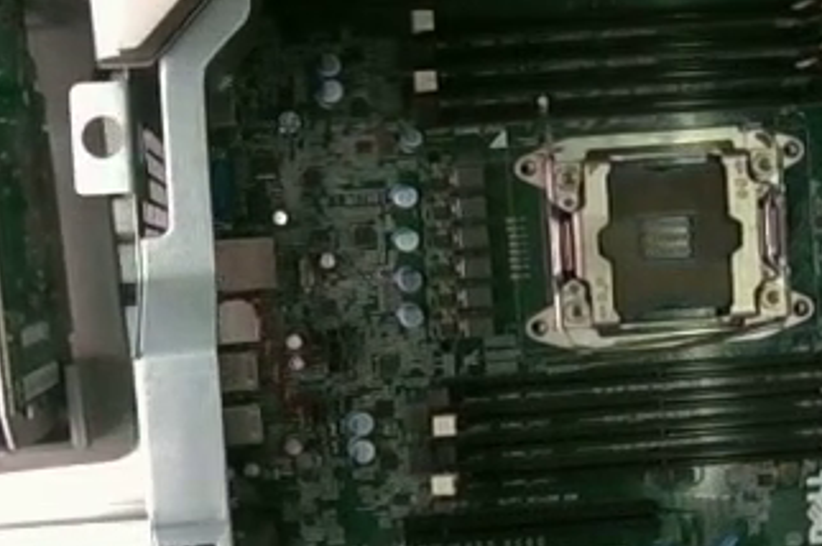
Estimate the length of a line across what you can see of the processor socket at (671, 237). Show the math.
Physical size ≈ 8.4 cm
Edge pixels: (547, 245), (783, 230)
Size in pixels = √((783 - 547)² + (245 - 230)²) = 236 px
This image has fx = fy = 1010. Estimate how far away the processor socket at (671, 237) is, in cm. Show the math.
Depth = focal length · physical size / size in pixels = 1010 · 8.4 / 236 = 35.9 cm
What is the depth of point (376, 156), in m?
0.353
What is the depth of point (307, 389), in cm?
35.3
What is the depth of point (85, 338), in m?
0.365
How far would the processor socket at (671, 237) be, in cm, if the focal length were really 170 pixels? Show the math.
Depth = focal length · physical size / size in pixels = 170 · 8.4 / 236 = 6.1 cm
